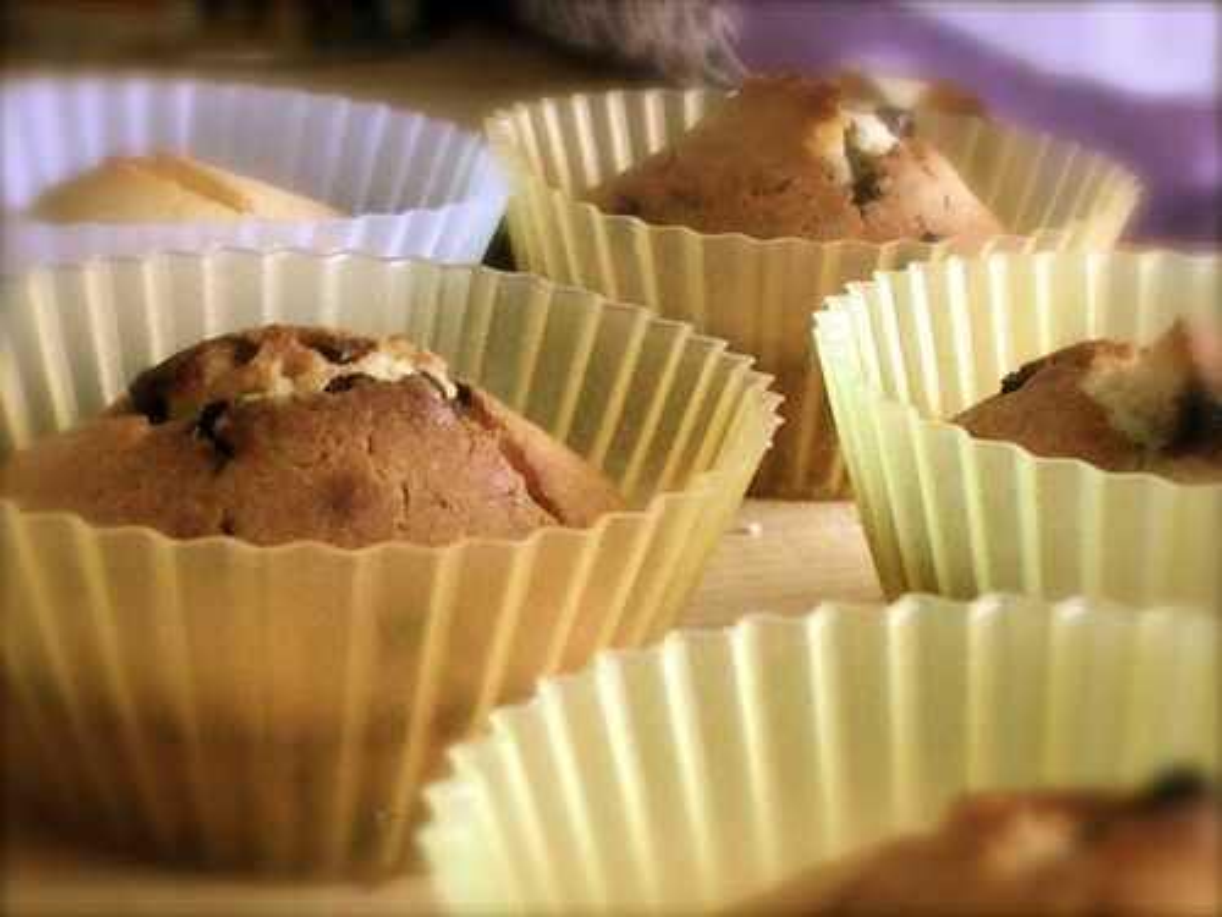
How far away does the chocolate chip muffin @ [802, 169] sit from the point where this was shot in millimeters? -> The distance between the camera and the chocolate chip muffin @ [802, 169] comes out to 366 mm.
Is the pale yellow baking cup @ [775, 267] farther from the camera than the spot at pixel [827, 761]? -> yes
How far apart, point to point, are the pale yellow baking cup @ [775, 267] and the chocolate chip muffin @ [802, 169] in millimeters? -> In the real scene, the pale yellow baking cup @ [775, 267] and the chocolate chip muffin @ [802, 169] are separated by 19 mm, point to point.
What is the depth value of the spot at pixel [1184, 693] in millimeters? -> From the viewpoint of this photo, the spot at pixel [1184, 693] is 259 mm away.
Camera distance of the spot at pixel [1066, 201] in millimeters? -> The distance between the camera and the spot at pixel [1066, 201] comes out to 395 mm.
Determine whether the spot at pixel [216, 189] is located at a distance greater than 500 mm from the camera. -> no
